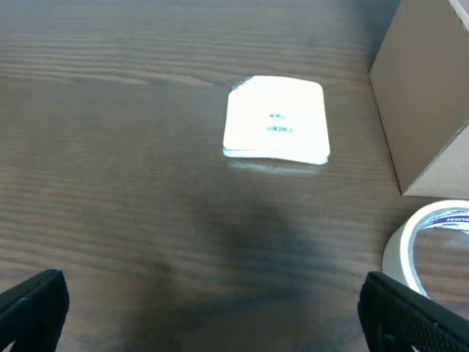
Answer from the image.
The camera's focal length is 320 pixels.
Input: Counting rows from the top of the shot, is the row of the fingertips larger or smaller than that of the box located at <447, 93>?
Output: larger
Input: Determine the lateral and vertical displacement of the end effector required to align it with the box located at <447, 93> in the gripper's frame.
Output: right by 13.4 centimetres / up by 3.7 centimetres
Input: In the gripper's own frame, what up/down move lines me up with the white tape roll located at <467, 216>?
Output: down by 3.4 centimetres
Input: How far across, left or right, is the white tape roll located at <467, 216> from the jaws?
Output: right by 15.8 centimetres
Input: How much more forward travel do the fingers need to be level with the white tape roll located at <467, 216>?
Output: 9.1 centimetres
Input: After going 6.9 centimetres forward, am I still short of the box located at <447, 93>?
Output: yep
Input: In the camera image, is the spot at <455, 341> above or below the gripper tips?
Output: below
